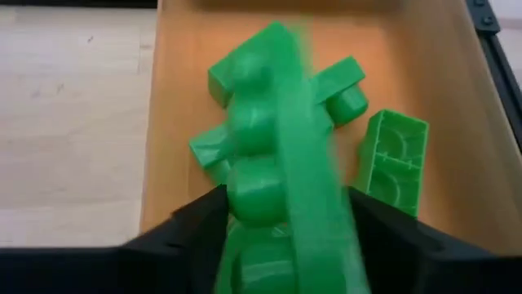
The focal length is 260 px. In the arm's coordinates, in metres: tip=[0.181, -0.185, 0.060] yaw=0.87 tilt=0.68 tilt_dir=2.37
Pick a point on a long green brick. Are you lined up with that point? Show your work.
Long green brick: pixel (280, 155)
Spot straight below the gripper: (287, 193)
Offset right in the picture ≈ -0.004 m
Offset up in the picture ≈ 0.014 m
Picture right, in the arm's axes = (cos(yaw), sin(yaw)) = (cos(0.87), sin(0.87)) = (0.645, 0.764)
Picture up, in the arm's axes = (-sin(yaw), cos(yaw)) = (-0.764, 0.645)
Move = offset right * picture right + offset up * picture up = -0.004 * (0.645, 0.764) + 0.014 * (-0.764, 0.645) = (-0.013, 0.006) m
Goal = tip + move = (0.181, -0.185) + (-0.013, 0.006) = (0.168, -0.179) m
Distance to move = sqrt((-0.013)^2 + 0.006^2) = 0.014 m
Lined up (within 0.02 m)? 0.014 < 0.02, so yes
